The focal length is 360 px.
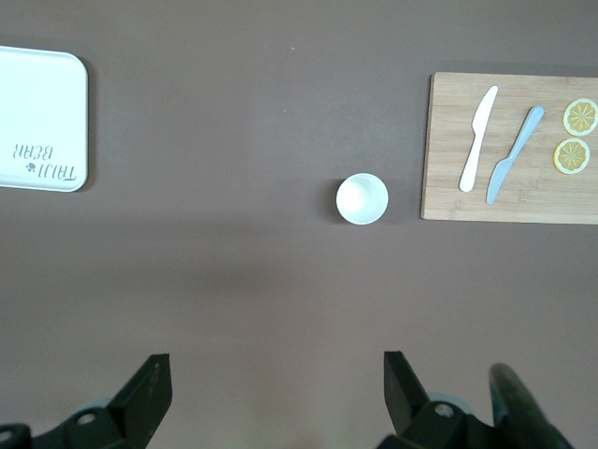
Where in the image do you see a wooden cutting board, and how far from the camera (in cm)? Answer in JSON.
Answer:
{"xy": [509, 148], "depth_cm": 59.2}

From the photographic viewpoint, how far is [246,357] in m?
0.66

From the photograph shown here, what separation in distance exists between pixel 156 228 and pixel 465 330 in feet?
1.90

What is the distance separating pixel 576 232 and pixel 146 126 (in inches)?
30.01

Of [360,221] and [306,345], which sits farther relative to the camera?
[306,345]

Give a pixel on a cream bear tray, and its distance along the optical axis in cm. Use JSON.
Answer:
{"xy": [42, 120], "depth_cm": 58.7}

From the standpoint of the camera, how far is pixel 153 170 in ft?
1.99

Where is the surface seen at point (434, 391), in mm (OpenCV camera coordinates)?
(250, 308, 669)

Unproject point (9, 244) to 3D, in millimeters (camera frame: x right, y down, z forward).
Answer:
(-504, 32, 620)

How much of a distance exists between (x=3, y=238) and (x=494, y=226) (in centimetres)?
85.1

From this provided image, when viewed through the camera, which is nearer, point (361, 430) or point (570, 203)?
point (570, 203)

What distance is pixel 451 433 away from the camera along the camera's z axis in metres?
0.09

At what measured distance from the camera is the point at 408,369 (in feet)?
0.42

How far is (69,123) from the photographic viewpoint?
58.8cm

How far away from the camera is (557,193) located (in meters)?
0.61

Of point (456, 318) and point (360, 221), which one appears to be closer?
point (360, 221)

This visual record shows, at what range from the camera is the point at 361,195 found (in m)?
0.60

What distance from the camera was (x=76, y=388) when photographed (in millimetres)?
659

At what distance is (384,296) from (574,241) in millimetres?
348
